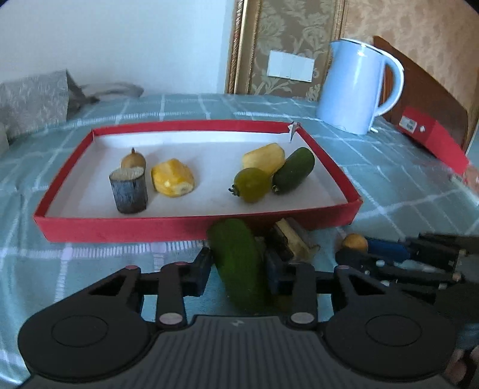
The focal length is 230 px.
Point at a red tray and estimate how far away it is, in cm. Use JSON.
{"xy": [177, 227], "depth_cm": 16.7}
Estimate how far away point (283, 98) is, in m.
0.607
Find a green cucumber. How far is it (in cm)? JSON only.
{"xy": [298, 165], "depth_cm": 25.0}
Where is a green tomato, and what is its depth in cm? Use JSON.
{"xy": [251, 184], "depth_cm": 21.7}
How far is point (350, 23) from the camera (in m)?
0.596
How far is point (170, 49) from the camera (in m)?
0.573
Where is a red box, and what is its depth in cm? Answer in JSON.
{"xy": [416, 124], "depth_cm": 52.2}
